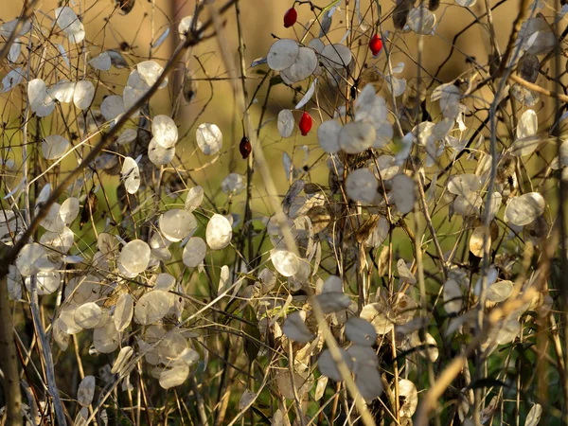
longest dimension the sunlit seed pod located at column 301, row 66
=> about 0.040m
How far away from the viewer does the sunlit seed pod located at column 301, row 66 sit?
=> about 1.137m
